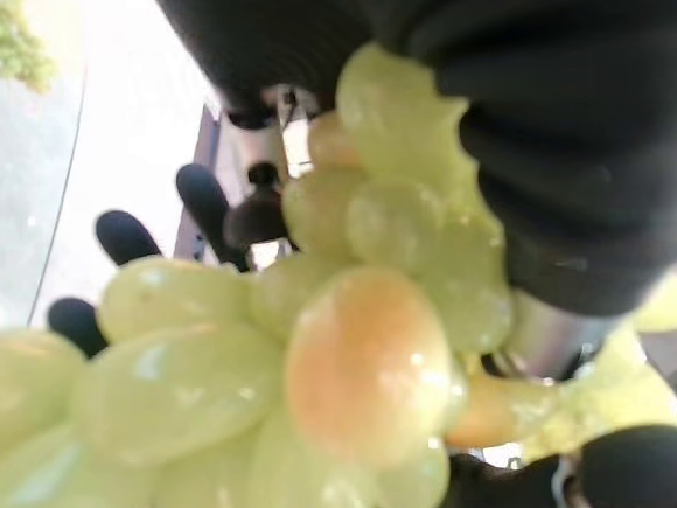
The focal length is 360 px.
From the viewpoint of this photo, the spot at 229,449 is 7.4 cm away.
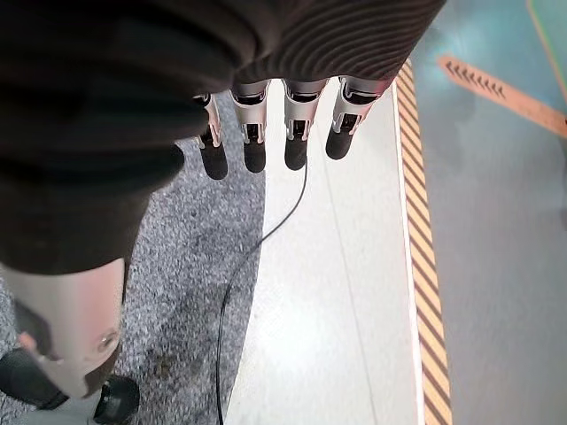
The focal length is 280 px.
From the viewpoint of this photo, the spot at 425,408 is 62.2 cm away.
